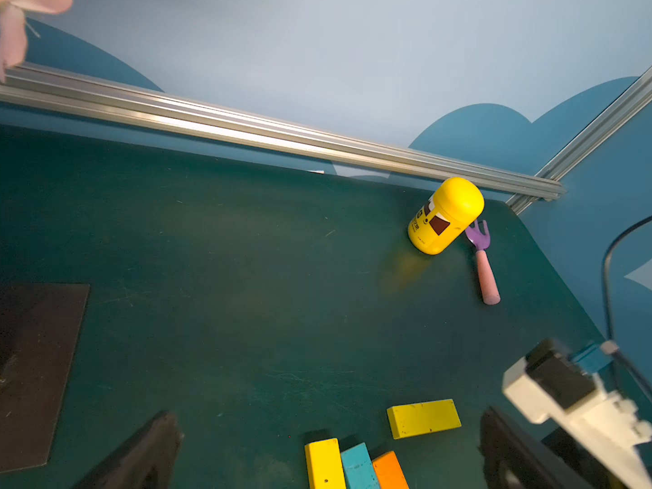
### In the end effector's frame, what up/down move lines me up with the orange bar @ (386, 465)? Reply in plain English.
Move the gripper 22.5 centimetres down.

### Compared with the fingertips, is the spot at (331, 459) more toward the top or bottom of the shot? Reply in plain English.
The spot at (331, 459) is closer to the bottom edge than the fingertips.

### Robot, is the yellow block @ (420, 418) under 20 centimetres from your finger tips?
No

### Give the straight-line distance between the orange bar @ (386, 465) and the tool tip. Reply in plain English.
It's 25.3 centimetres.

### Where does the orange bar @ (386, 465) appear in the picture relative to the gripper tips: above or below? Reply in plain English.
In the picture, the orange bar @ (386, 465) is below the gripper tips.

